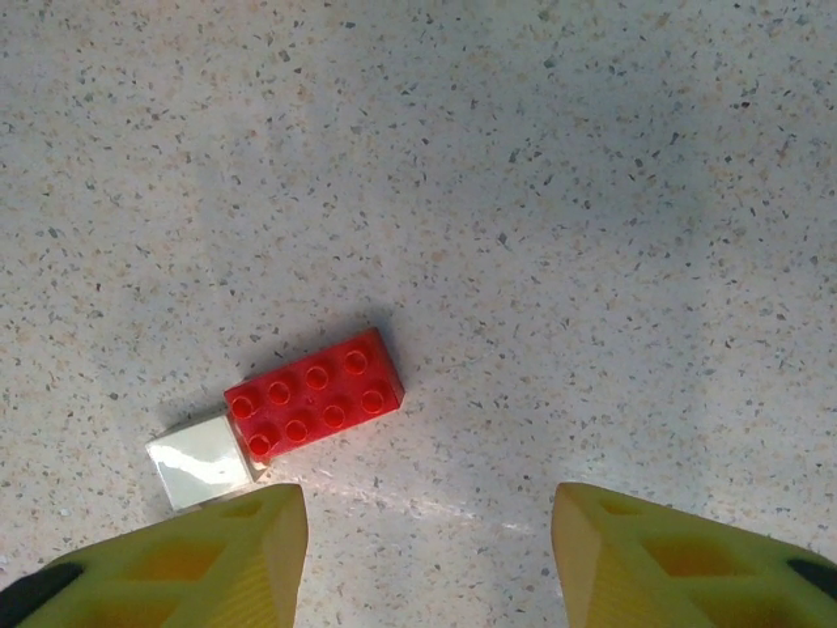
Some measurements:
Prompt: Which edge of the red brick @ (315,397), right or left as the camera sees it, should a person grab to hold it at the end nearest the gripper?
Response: Right

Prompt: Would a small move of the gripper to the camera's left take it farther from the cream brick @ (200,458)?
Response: No

